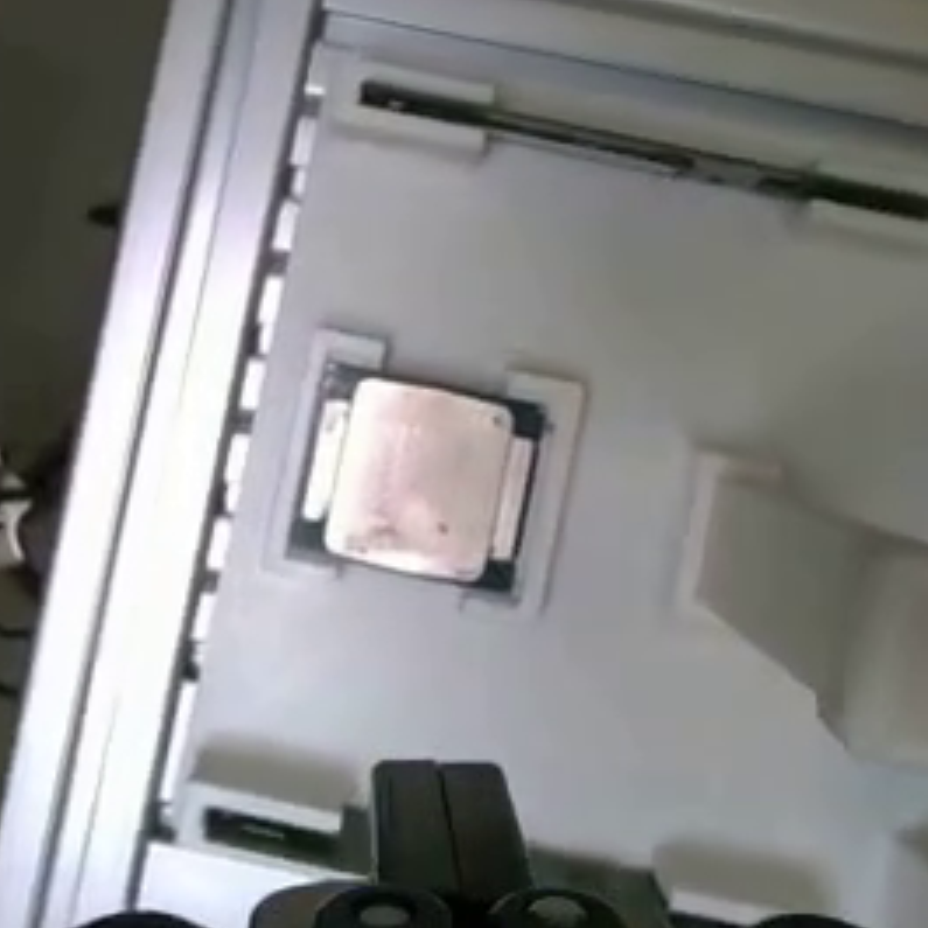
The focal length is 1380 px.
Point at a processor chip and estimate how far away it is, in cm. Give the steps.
Position in the image: (421, 471)
Edge pixels: (312, 457), (525, 500)
Size in the image = √((525 - 312)² + (500 - 457)²) = 217 px
Real size ≈ 5.0 cm
Distance from the camera = focal length · real size / size in the image = 1380 · 5.0 / 217 = 31.8 cm
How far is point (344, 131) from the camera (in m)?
0.336
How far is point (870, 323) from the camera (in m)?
0.327
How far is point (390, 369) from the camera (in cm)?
33.2
